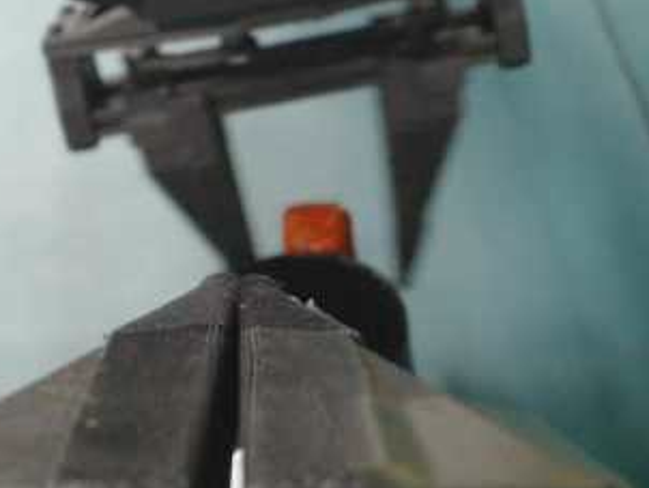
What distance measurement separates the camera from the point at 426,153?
38.3 centimetres

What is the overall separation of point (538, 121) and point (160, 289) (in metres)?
0.171

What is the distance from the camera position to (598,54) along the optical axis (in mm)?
590

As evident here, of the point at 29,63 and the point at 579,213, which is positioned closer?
the point at 579,213

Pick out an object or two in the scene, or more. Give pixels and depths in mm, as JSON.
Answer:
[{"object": "handle", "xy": [316, 224], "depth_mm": 437}]

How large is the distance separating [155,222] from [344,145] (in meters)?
0.086

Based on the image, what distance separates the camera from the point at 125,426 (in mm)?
78

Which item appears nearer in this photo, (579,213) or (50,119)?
(579,213)

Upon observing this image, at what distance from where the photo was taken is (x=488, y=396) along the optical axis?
1.491ft

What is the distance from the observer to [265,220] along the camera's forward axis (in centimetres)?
54.0

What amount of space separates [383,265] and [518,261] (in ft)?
0.166

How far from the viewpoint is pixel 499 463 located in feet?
0.238

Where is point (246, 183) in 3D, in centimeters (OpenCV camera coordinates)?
(-3.2, -2.5, 56.1)

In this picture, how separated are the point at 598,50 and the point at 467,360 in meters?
0.190

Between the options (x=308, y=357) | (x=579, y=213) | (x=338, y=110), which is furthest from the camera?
(x=338, y=110)

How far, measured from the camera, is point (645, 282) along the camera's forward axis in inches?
19.02

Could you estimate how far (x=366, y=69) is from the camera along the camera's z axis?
14.52 inches

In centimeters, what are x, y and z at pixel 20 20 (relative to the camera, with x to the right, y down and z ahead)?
(-15.4, -11.3, 68.4)
